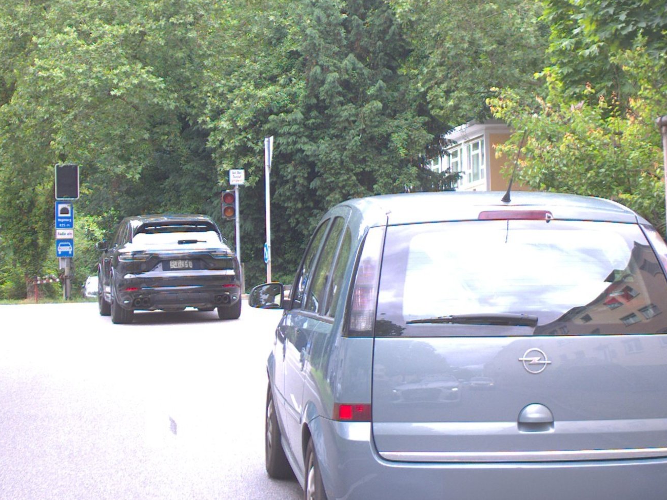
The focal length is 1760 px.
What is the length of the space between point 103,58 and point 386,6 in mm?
8111

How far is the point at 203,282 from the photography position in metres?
25.8

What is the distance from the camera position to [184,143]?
179 feet

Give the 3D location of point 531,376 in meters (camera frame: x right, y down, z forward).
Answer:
(0.71, 0.45, 6.30)

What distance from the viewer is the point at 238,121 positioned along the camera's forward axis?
48.8m

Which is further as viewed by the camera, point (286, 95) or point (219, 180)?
point (219, 180)

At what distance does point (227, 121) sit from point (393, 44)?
518 cm

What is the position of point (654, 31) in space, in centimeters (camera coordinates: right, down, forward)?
(278, -189, 1532)

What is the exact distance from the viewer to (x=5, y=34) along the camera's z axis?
56.8 metres

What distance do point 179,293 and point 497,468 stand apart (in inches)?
776

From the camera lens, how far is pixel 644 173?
59.7ft

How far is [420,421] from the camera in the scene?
20.6ft

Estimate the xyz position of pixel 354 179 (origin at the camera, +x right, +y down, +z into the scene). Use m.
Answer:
(0.56, -1.90, 47.67)

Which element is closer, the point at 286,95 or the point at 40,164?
the point at 286,95

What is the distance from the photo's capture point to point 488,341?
20.5 feet

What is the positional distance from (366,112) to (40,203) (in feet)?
70.0

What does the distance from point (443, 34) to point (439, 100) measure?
1846 mm

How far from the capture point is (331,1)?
166 feet

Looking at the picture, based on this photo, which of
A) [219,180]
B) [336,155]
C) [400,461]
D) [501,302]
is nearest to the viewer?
[400,461]

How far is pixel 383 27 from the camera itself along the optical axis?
1933 inches

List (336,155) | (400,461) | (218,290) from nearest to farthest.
1. (400,461)
2. (218,290)
3. (336,155)

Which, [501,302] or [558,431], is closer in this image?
[558,431]

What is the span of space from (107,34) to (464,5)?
10235 mm
